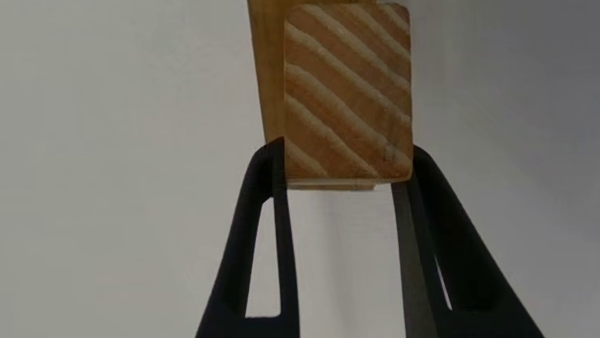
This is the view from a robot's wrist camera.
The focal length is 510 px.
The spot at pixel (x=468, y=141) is 0.0 cm above the table.
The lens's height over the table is 15.6 cm.
